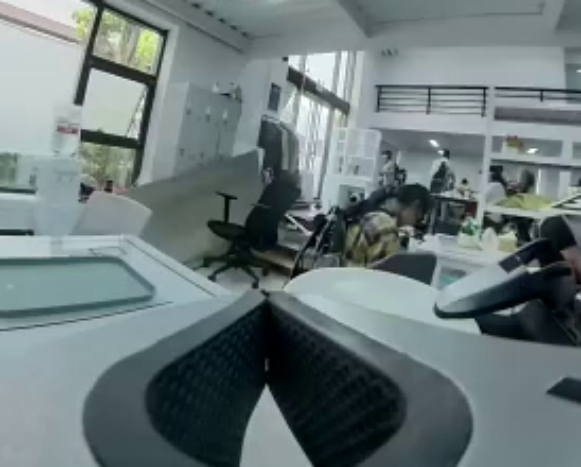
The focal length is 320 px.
Operator: Tell me if the spot at pixel x=416, y=113 is farther away than the plate located at x=68, y=285.
Robot: yep
Operator: At what distance from the camera does the spot at pixel x=124, y=3 appear? Measure in meters. Digits only.
Robot: 2.60
Operator: Do you think the spot at pixel x=18, y=68 or the spot at pixel x=338, y=139 is closer to the camera?
Robot: spot at pixel x=18, y=68
Operator: Taking 2.2 metres as the threshold, is the spot at pixel x=261, y=56 beyond it from the camera?
Robot: yep
Operator: Can you measure the plate located at x=68, y=285 to the spot at pixel x=270, y=115? Measure in meters. Digits only.
Robot: 4.78
Operator: The spot at pixel x=18, y=68 to the spot at pixel x=124, y=3, how far? Measure in meters. Digits only.
Robot: 1.36
Operator: What's the distance from my viewpoint to the spot at pixel x=270, y=115? Measure in meters. Digits only.
Robot: 4.95
Operator: Range to the spot at pixel x=104, y=100? Measure in meters. Digits only.
Robot: 3.09
